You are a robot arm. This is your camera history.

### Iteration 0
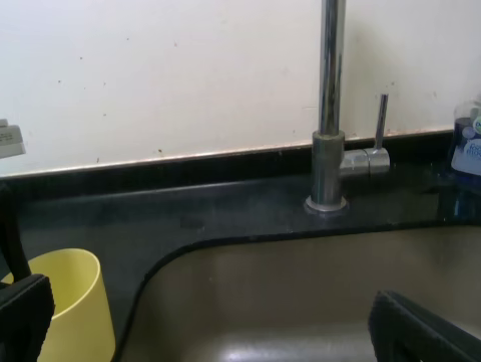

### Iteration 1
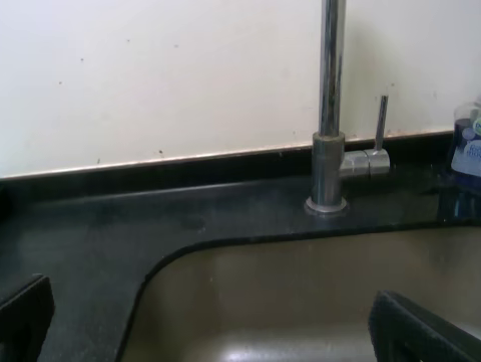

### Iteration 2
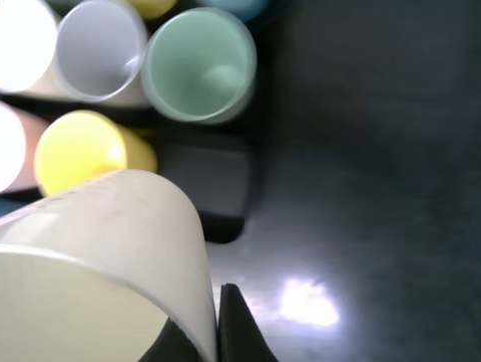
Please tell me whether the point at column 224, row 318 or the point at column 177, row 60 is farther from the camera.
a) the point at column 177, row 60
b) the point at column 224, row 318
a
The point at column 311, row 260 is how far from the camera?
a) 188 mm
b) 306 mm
b
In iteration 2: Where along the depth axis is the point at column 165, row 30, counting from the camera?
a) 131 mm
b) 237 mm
b
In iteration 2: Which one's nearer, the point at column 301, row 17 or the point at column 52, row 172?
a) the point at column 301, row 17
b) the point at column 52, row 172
b
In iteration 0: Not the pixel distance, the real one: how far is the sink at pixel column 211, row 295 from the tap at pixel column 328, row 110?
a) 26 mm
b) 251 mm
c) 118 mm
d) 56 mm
b
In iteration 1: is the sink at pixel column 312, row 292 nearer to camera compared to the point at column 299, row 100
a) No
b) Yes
b
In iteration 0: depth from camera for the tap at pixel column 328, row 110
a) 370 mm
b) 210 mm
a
